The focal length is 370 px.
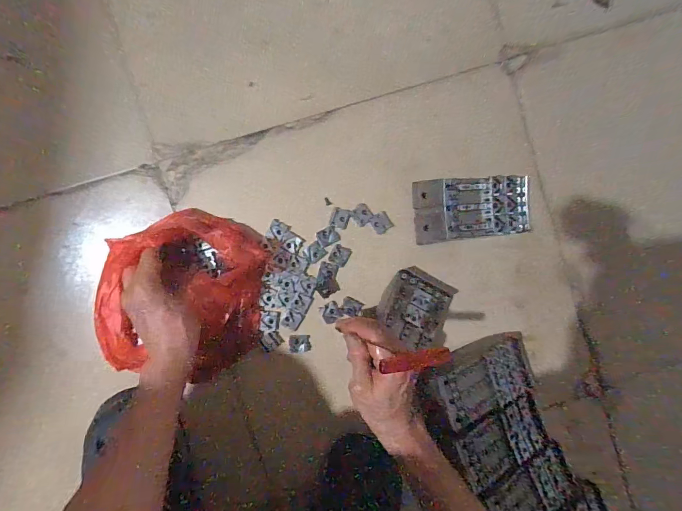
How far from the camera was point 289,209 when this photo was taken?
1.629 feet

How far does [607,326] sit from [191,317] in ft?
1.765

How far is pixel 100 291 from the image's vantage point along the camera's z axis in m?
0.454

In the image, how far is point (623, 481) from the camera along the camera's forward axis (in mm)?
530

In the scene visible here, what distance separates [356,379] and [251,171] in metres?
0.296

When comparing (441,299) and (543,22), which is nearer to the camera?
(441,299)

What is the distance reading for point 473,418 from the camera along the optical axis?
0.476 metres

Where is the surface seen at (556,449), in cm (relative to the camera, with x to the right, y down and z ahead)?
(30.1, 27.1, 51.1)

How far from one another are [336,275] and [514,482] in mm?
362

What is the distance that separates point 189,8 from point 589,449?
85.3 cm

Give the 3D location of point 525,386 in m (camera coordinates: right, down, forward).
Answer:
(0.252, 0.179, 0.500)

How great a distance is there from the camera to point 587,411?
1.812ft

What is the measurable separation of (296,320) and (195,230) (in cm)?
17.5

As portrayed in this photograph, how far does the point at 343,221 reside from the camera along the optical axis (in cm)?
50.0

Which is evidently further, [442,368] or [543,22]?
[543,22]

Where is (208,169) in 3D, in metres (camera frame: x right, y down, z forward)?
(-0.176, -0.114, 0.487)

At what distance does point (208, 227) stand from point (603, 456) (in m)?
0.662

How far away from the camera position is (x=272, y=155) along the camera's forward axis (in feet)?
1.614

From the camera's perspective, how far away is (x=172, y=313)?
0.397 metres

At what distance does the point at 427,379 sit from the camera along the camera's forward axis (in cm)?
46.9
